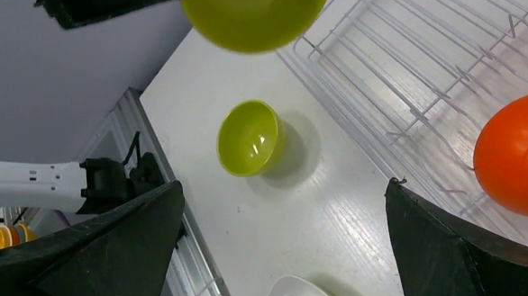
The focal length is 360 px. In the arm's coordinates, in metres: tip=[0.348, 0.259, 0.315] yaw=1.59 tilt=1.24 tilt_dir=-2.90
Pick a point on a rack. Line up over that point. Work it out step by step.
Rack: pixel (425, 40)
Spot straight below the gripper: (438, 232)
Error right in the image ≈ 0.012 m (as if seen from straight overhead; perspective puts the point's pixel left of the landing spot)
Error up in the image ≈ 0.238 m
Image right, in the arm's axes = (cos(yaw), sin(yaw)) = (cos(1.59), sin(1.59)) = (-0.019, 1.000)
Image up, in the arm's axes = (-sin(yaw), cos(yaw)) = (-1.000, -0.019)
Move = error right × image right + error up × image up = 0.012 × (-0.019, 1.000) + 0.238 × (-1.000, -0.019) = (-0.238, 0.007) m
New position = tip + move = (0.348, 0.259) + (-0.238, 0.007) = (0.110, 0.266) m
Distance to move = √((-0.238)² + 0.007²) = 0.238 m
Already lined up (within 0.02 m)? 0.238 ≥ 0.02, so no
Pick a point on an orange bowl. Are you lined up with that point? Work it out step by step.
Orange bowl: pixel (525, 150)
Spot straight below the gripper: (438, 232)
Error right in the image ≈ 0.093 m
Error up in the image ≈ 0.051 m
Image right, in the arm's axes = (cos(yaw), sin(yaw)) = (cos(1.59), sin(1.59)) = (-0.019, 1.000)
Image up, in the arm's axes = (-sin(yaw), cos(yaw)) = (-1.000, -0.019)
Move = error right × image right + error up × image up = 0.093 × (-0.019, 1.000) + 0.051 × (-1.000, -0.019) = (-0.053, 0.092) m
New position = tip + move = (0.348, 0.259) + (-0.053, 0.092) = (0.295, 0.351) m
Distance to move = √((-0.053)² + 0.092²) = 0.106 m
Lined up (within 0.02 m)? 0.106 ≥ 0.02, so no
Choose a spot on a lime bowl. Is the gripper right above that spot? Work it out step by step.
Lime bowl: pixel (250, 135)
Spot straight below the gripper: (438, 232)
Error right in the image ≈ -0.254 m
Error up in the image ≈ 0.153 m
Image right, in the arm's axes = (cos(yaw), sin(yaw)) = (cos(1.59), sin(1.59)) = (-0.019, 1.000)
Image up, in the arm's axes = (-sin(yaw), cos(yaw)) = (-1.000, -0.019)
Move = error right × image right + error up × image up = -0.254 × (-0.019, 1.000) + 0.153 × (-1.000, -0.019) = (-0.148, -0.257) m
New position = tip + move = (0.348, 0.259) + (-0.148, -0.257) = (0.200, 0.002) m
Distance to move = √((-0.148)² + (-0.257)²) = 0.297 m
Lined up (within 0.02 m)? 0.297 ≥ 0.02, so no
